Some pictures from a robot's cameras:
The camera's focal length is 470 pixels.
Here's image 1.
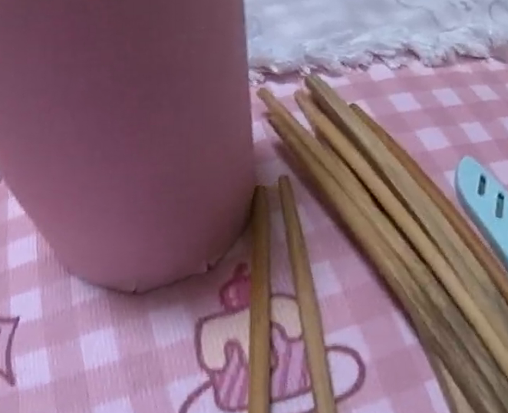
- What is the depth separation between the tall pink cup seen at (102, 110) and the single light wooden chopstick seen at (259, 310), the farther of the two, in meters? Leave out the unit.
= 0.05
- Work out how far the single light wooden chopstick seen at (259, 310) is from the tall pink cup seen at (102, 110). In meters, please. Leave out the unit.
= 0.08
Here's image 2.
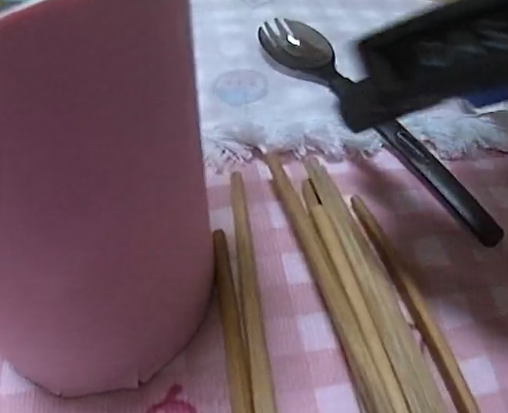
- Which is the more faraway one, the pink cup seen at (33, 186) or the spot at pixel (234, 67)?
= spot at pixel (234, 67)
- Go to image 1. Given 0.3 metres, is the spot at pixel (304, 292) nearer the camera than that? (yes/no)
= yes
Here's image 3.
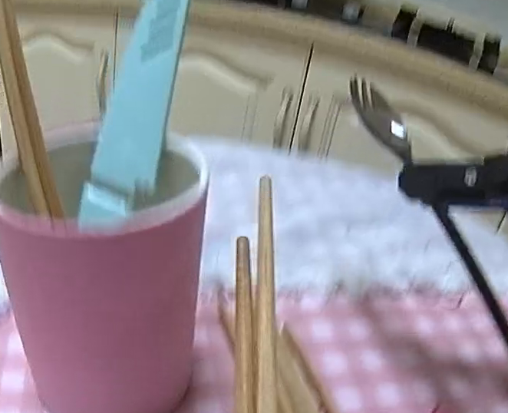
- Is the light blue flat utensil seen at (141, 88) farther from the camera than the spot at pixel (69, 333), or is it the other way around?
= light blue flat utensil seen at (141, 88)
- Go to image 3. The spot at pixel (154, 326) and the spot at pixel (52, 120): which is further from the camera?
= spot at pixel (52, 120)
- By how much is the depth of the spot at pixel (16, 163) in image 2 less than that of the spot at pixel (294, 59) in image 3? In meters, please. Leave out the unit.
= 0.74
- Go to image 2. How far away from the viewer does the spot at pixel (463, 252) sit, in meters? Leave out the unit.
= 0.16
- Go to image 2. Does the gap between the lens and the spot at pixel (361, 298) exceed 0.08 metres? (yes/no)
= yes
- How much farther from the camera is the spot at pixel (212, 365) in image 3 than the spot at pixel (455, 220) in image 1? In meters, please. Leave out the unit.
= 0.07
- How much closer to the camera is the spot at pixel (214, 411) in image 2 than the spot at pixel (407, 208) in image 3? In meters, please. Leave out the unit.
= 0.28
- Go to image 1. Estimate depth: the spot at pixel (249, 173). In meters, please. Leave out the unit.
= 0.16
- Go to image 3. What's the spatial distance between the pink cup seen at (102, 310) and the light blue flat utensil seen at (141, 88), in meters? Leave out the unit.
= 0.10
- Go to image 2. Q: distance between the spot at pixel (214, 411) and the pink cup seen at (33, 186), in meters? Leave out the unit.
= 0.08
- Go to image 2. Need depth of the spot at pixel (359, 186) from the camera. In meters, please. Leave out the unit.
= 0.18
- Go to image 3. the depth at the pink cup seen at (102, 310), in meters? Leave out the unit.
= 0.15
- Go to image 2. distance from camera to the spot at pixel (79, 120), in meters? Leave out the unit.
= 0.07
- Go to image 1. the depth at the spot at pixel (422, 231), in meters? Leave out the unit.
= 0.15
